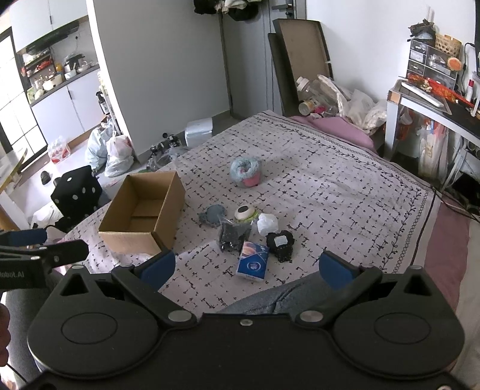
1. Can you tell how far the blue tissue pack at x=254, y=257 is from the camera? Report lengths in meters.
0.399 meters.
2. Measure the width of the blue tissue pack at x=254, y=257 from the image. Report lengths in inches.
2.0 inches.
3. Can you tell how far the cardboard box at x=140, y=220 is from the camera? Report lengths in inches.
21.1 inches.
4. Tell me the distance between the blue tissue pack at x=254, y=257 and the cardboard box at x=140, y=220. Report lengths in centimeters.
32.3 centimeters.
